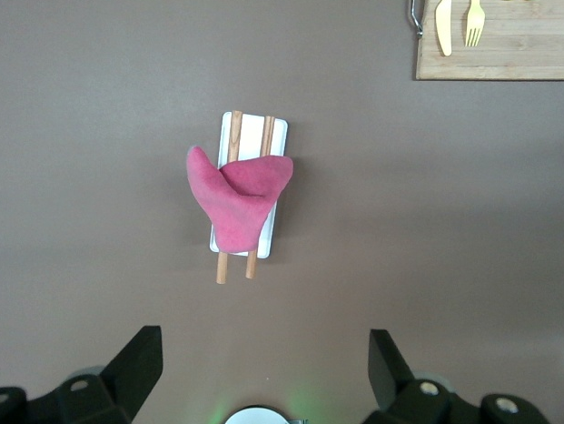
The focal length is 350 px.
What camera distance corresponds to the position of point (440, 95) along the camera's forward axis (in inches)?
22.56

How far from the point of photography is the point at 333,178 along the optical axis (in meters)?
0.604

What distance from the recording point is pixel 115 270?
64.0cm

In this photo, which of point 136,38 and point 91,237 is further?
point 91,237

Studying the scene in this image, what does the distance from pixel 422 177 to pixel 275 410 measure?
541 millimetres

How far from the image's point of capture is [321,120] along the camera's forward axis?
1.911ft

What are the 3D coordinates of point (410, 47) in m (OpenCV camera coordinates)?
(0.206, -0.262, 0.557)

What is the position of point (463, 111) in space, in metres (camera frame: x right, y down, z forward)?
(0.302, -0.167, 0.578)

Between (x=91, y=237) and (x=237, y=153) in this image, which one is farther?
(x=91, y=237)

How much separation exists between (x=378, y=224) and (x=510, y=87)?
31.0 centimetres

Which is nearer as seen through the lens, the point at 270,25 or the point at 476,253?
the point at 270,25

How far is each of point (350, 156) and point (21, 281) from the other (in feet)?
2.072

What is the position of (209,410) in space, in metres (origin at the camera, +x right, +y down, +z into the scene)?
(-0.147, 0.403, 0.709)

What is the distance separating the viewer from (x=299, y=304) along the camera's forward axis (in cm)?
65.7

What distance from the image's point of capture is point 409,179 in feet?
1.982

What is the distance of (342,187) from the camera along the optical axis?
607mm

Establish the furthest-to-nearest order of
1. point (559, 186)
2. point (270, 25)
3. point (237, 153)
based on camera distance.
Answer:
point (559, 186)
point (270, 25)
point (237, 153)

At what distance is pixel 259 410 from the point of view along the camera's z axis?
0.699 meters

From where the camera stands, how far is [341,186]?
1.990 ft

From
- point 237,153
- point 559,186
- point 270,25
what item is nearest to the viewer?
point 237,153

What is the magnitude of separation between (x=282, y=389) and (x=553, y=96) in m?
0.718

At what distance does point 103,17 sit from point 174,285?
1.484 feet

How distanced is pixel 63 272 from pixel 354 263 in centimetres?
53.0
